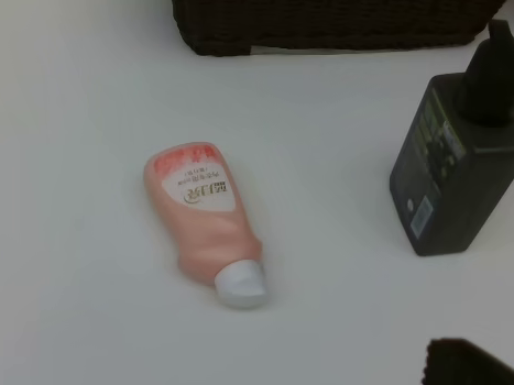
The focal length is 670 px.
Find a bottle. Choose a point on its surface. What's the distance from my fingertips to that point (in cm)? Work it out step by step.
Where the fingertips would meet: at (203, 365), depth ~ 12.4 cm
Bottle: at (190, 184), depth ~ 41.6 cm
Ahead = object depth - fingertip depth = 41.6 - 12.4 = 29.2 cm
Right of the fingertips ~ 0.0 cm
Down from the fingertips ~ -4.2 cm
Distance = sqrt(ahead**2 + right**2 + down**2) = sqrt(29.2**2 + 0.0**2 + (-4.2)**2) = 29.5 cm
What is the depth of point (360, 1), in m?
0.48
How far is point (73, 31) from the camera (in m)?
0.54
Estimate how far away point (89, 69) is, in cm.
51.5
